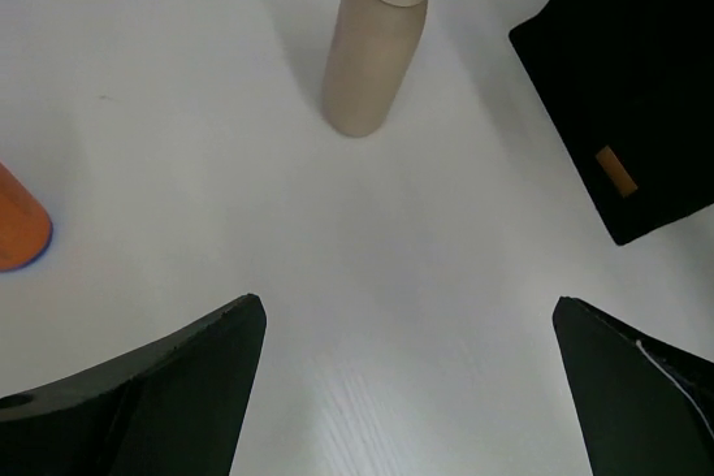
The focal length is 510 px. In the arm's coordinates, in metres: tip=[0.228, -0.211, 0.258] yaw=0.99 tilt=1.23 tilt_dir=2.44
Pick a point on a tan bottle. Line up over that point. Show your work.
Tan bottle: at (377, 42)
Going straight down, the gripper lands at: (303, 380)
Offset right in the image ~ 0.016 m
Offset up in the image ~ 0.214 m
Image right, in the arm's axes = (cos(yaw), sin(yaw)) = (cos(0.99), sin(0.99)) = (0.549, 0.836)
Image up, in the arm's axes = (-sin(yaw), cos(yaw)) = (-0.836, 0.549)
Move = offset right * image right + offset up * image up = 0.016 * (0.549, 0.836) + 0.214 * (-0.836, 0.549) = (-0.170, 0.131) m
New position = tip + move = (0.228, -0.211) + (-0.170, 0.131) = (0.058, -0.080) m
Length of the move = sqrt((-0.170)**2 + 0.131**2) = 0.215 m
Lined up before moving (within 0.02 m)? 0.215 >= 0.02, so no
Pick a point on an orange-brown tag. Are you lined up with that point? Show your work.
Orange-brown tag: at (617, 172)
Going straight down, the gripper lands at: (303, 380)
Offset right in the image ~ 0.275 m
Offset up in the image ~ 0.202 m
Image right, in the arm's axes = (cos(yaw), sin(yaw)) = (cos(0.99), sin(0.99)) = (0.549, 0.836)
Image up, in the arm's axes = (-sin(yaw), cos(yaw)) = (-0.836, 0.549)
Move = offset right * image right + offset up * image up = 0.275 * (0.549, 0.836) + 0.202 * (-0.836, 0.549) = (-0.018, 0.341) m
New position = tip + move = (0.228, -0.211) + (-0.018, 0.341) = (0.210, 0.130) m
Length of the move = sqrt((-0.018)**2 + 0.341**2) = 0.341 m
Lined up (within 0.02 m)? 0.341 >= 0.02, so no
